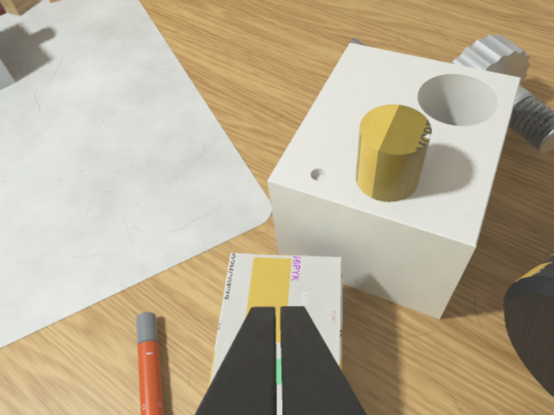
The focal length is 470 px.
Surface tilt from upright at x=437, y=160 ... 90°
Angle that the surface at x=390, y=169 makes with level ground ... 90°
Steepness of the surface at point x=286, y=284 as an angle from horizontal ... 0°
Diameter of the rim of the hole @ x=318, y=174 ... 6mm
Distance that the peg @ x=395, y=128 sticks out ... 26mm
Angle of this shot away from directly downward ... 36°
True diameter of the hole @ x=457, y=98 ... 33mm
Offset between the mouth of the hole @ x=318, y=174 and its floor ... 4mm
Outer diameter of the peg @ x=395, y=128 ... 24mm
